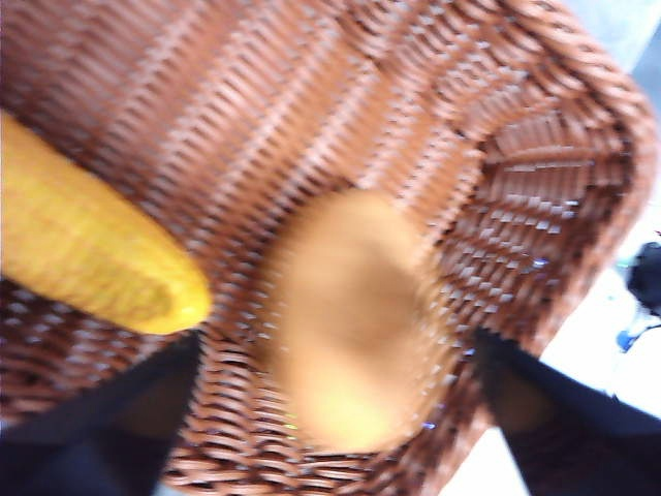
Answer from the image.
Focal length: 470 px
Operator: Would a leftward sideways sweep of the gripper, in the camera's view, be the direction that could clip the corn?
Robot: yes
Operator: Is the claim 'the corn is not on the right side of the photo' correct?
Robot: yes
